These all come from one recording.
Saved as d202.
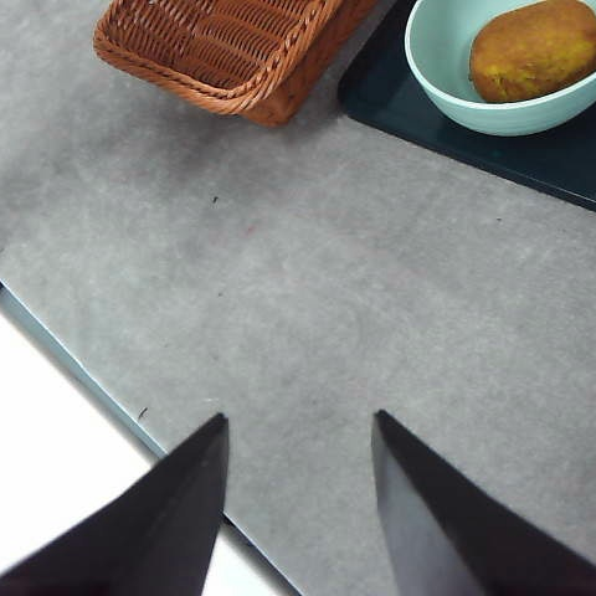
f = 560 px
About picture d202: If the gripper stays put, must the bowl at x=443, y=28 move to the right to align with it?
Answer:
No
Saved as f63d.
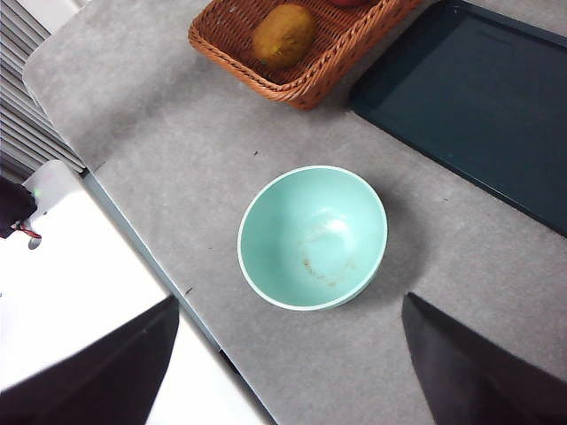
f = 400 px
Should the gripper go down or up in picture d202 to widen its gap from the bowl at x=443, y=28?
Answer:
down
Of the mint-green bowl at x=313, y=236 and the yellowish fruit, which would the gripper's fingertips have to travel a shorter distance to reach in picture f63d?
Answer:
mint-green bowl
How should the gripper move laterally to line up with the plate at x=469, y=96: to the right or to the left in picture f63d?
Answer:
right
